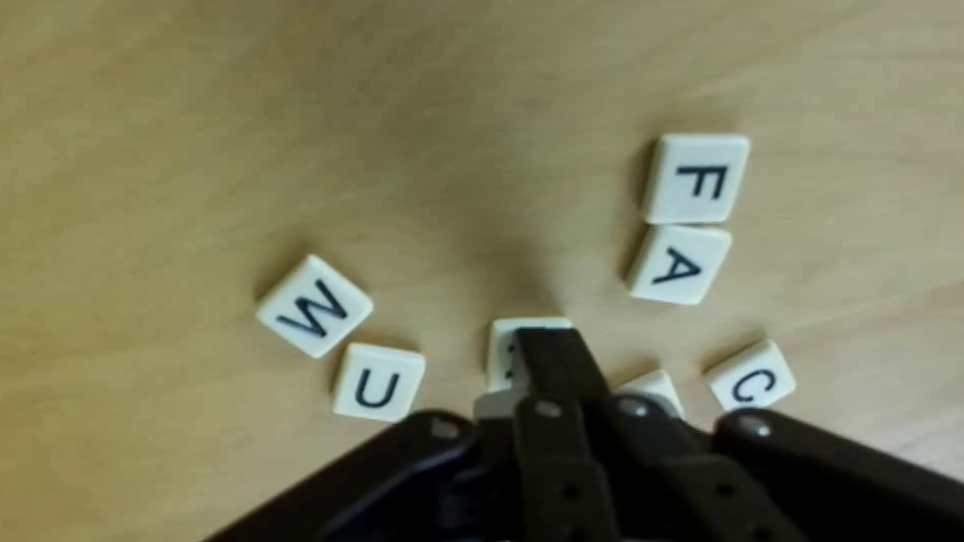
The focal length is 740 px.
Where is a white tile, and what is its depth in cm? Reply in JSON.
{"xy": [317, 305], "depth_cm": 15.5}
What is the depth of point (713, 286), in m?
0.173
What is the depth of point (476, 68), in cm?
13.7
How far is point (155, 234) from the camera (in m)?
0.146
